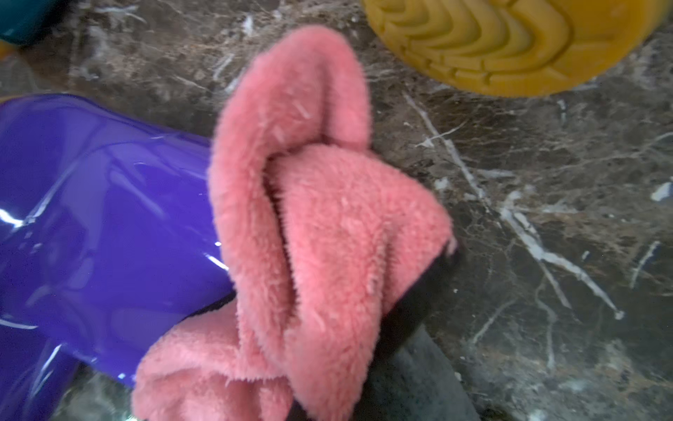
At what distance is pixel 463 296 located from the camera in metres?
0.149

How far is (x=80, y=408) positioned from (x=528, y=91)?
40.2 centimetres

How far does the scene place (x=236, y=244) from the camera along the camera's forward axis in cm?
6.5

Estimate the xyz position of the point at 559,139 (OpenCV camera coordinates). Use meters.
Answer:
(0.134, -0.039, 0.140)

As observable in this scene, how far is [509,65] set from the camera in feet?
0.358

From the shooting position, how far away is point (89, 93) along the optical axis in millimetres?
215

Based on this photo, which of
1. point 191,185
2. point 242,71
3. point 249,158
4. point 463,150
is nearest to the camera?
point 249,158

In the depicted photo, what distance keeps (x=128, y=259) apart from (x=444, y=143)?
8.07 inches

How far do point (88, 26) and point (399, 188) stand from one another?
1.071 feet

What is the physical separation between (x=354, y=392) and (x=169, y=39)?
0.269 metres

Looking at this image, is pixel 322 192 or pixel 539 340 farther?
pixel 539 340

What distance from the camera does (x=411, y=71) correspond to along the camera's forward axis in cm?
15.8

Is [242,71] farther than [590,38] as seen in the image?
Yes

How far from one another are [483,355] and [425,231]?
129 millimetres

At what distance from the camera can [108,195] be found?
0.461 feet

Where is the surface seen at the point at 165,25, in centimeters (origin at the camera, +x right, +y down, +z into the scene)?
(-14.4, -14.6, 20.0)

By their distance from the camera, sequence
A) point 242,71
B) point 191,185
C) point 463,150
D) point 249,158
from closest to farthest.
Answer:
point 249,158
point 191,185
point 463,150
point 242,71

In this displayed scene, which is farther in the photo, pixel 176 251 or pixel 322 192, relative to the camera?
pixel 176 251

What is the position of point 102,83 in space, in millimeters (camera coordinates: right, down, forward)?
(-211, -106, 212)

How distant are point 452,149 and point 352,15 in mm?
113

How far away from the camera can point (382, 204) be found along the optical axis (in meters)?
0.067

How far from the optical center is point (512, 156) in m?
0.145

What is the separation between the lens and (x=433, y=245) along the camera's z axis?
6.7 cm
